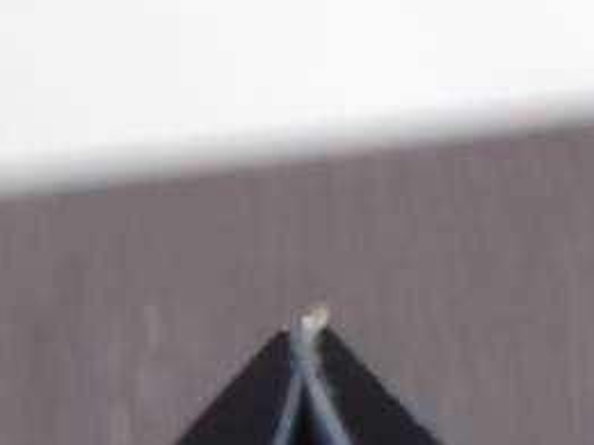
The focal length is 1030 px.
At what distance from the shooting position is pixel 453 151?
0.82 m

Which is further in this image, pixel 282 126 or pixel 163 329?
pixel 282 126

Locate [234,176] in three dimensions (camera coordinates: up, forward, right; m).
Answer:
(0.037, 0.820, -0.050)

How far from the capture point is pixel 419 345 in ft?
2.18

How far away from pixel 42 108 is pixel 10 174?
0.06 meters

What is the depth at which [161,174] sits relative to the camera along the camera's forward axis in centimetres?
83.1

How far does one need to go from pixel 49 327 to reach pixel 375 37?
337 millimetres

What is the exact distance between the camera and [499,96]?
85.4 cm

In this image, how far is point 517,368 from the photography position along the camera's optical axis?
2.108 feet

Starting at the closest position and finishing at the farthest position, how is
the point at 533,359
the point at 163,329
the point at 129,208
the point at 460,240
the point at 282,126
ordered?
the point at 533,359, the point at 163,329, the point at 460,240, the point at 129,208, the point at 282,126

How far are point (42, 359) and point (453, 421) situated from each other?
0.877 ft

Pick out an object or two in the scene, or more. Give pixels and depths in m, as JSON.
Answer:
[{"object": "table", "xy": [565, 274], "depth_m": 0.702}]

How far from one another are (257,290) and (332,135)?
19.0 cm

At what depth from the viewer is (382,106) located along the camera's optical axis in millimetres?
853

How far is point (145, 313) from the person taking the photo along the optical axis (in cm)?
70.6

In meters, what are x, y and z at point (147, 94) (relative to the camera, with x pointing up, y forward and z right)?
(0.104, 0.834, -0.122)

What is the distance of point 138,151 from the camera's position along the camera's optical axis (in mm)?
859

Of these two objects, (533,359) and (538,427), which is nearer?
(538,427)
